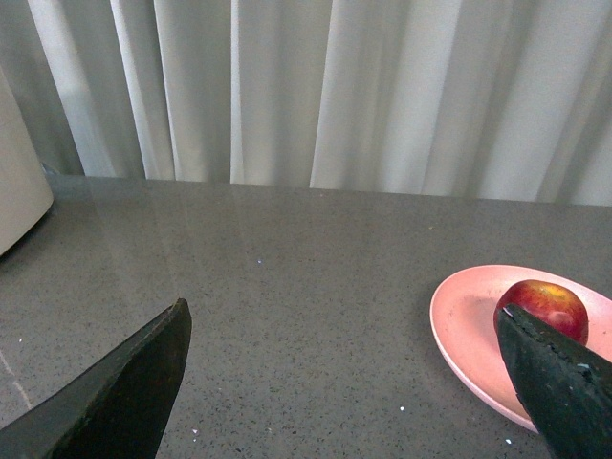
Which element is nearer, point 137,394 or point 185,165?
point 137,394

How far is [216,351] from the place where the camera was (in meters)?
0.397

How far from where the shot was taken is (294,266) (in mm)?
525

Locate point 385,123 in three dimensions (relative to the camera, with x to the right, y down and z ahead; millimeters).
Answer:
(141, -194, 666)

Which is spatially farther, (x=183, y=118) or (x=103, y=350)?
(x=183, y=118)

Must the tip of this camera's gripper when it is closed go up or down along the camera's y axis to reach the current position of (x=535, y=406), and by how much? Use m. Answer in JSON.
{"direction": "down", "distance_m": 0.017}

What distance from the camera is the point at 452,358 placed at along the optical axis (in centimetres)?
36.9

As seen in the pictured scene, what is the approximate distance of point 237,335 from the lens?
1.367 ft

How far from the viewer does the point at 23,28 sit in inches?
25.84

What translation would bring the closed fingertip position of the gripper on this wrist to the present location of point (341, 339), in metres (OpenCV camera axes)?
(0.030, 0.091, 0.307)

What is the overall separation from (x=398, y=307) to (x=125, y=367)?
1.350ft

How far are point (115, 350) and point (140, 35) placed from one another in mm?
667

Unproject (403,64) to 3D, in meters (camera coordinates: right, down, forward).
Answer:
(0.156, -0.273, 0.608)

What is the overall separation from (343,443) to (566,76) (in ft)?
2.009

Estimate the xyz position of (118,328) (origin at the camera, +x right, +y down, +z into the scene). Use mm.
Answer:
(-210, 105, 425)

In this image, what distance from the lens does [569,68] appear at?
0.570m

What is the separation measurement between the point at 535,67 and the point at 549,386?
65.5cm

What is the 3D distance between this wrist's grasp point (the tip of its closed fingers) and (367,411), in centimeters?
27.6

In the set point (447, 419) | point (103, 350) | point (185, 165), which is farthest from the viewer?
point (185, 165)

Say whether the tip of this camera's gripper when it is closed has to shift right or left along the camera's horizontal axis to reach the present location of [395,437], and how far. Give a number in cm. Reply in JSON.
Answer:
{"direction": "right", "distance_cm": 6.7}

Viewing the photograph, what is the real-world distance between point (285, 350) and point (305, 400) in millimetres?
63

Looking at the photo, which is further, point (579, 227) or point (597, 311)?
point (579, 227)

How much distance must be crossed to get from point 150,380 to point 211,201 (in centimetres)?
64.6

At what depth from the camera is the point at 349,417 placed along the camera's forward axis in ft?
1.091

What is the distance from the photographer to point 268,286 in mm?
488

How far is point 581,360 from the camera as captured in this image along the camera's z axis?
0.075 metres

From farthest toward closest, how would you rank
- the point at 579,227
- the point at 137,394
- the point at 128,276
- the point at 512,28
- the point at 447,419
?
the point at 579,227 → the point at 512,28 → the point at 128,276 → the point at 447,419 → the point at 137,394
